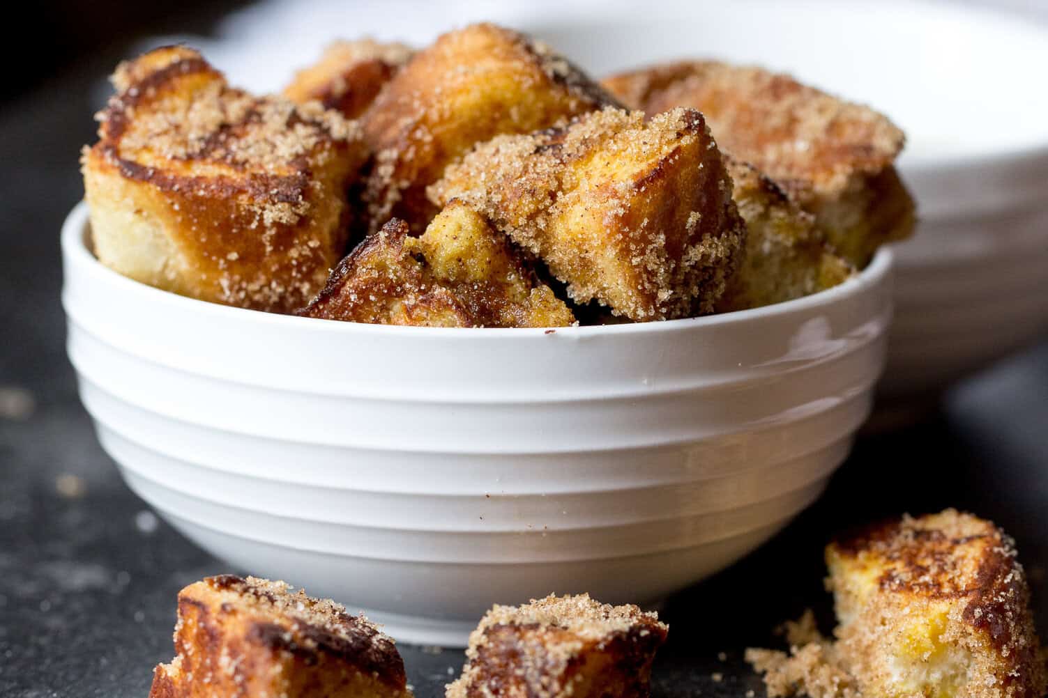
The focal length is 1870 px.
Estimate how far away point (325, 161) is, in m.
0.339
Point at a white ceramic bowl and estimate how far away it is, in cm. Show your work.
Pixel: (471, 443)
Edge pixels: (100, 430), (848, 449)
Apparent span = √((848 - 100)² + (449 - 430)²) = 748 px
Actual span ≈ 13.0 cm
Distance = focal length · actual span / apparent span = 1870 · 13.0 / 748 = 32.5 cm
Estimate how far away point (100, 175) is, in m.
0.341
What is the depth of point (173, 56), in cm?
36.5
